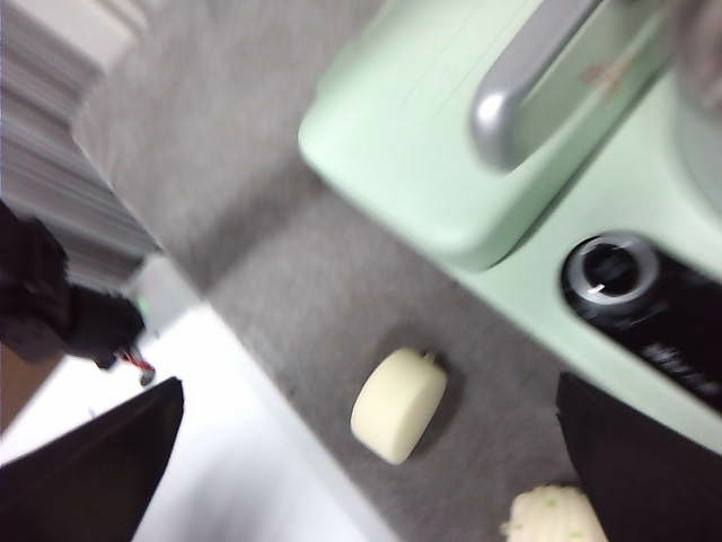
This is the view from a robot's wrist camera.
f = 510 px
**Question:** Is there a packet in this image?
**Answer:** No

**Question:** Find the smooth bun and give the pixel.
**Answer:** <397, 404>

